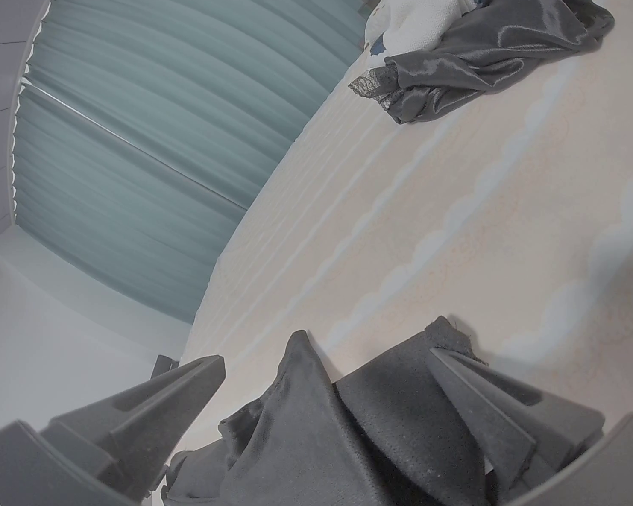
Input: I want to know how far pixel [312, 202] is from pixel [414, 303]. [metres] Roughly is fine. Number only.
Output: 0.25
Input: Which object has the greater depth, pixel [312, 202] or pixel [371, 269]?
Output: pixel [312, 202]
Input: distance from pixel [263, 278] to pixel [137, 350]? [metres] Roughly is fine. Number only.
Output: 2.43
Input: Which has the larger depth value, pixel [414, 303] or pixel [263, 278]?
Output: pixel [263, 278]
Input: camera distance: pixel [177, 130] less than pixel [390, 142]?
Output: No
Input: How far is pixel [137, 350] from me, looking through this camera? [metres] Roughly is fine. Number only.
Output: 1.78
